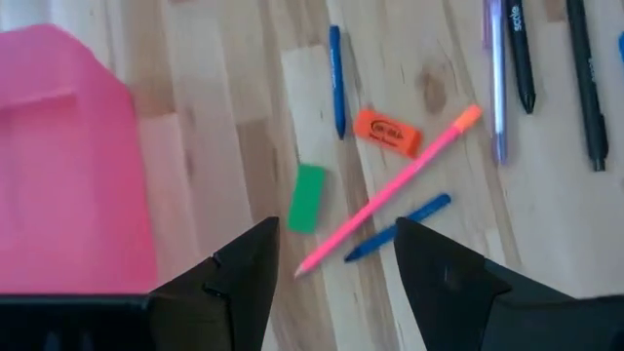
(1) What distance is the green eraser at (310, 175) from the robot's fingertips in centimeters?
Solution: ~13 centimeters.
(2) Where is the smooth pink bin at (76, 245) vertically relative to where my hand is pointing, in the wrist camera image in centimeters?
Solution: Down: 7 centimeters.
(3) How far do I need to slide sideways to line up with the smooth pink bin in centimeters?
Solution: Left: 19 centimeters.
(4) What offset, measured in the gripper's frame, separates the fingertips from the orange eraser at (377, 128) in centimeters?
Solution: Right: 4 centimeters, then up: 1 centimeter, then forward: 13 centimeters.
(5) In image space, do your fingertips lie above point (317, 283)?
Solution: Yes.
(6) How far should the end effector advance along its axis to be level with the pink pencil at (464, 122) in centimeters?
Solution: ~13 centimeters.
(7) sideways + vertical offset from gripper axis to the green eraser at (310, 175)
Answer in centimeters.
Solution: To center the green eraser at (310, 175) on the tool axis, the gripper moves 1 centimeter left and 2 centimeters down.
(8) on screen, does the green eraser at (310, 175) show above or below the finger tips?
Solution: The green eraser at (310, 175) appears above the finger tips in the frame.
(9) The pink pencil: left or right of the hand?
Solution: Right.
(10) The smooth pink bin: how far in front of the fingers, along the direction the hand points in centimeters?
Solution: ~11 centimeters.
